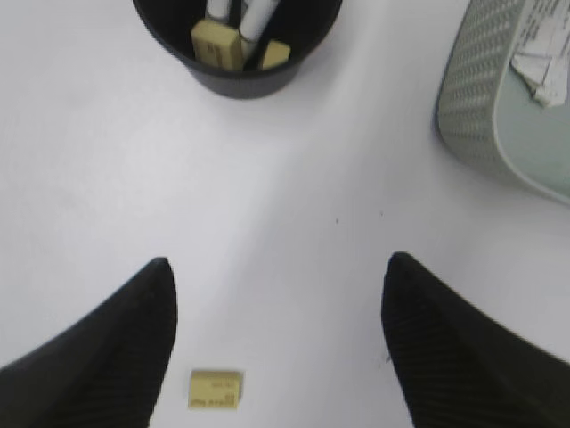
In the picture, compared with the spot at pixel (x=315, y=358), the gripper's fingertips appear higher.
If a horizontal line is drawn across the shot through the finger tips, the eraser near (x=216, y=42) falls above it.
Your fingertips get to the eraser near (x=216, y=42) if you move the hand 0.03 metres left, 0.05 metres up and 0.11 metres forward.
